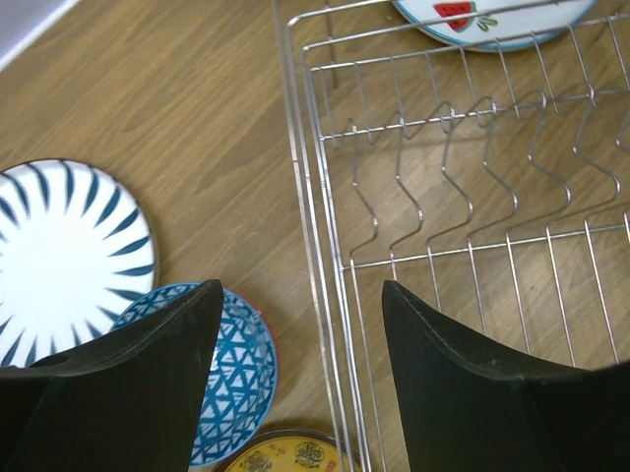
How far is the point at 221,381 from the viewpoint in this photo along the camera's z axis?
11.57 inches

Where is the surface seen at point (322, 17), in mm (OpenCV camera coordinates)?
(5, -212, 362)

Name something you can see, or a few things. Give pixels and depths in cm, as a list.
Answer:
- blue-striped plate (65, 252): 33.7 cm
- gold saucer (289, 454): 30.2 cm
- bowl (236, 364): 29.5 cm
- rack (443, 237): 32.5 cm

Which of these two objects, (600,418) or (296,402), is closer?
(600,418)

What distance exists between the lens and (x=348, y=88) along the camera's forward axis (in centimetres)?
35.0

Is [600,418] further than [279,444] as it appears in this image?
No

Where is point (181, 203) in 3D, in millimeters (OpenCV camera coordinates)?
(-121, -34, 343)

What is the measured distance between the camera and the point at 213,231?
0.338m

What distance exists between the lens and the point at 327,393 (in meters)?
0.312

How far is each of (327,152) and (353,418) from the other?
0.737 ft

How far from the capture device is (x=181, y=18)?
37.1 cm

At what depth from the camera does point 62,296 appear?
33.1cm

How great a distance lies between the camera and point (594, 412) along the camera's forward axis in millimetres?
41

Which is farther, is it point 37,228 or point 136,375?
point 37,228

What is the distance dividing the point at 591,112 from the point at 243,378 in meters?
0.368

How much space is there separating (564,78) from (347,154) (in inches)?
8.07

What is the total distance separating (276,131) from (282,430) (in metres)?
0.251

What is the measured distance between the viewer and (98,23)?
0.375 metres
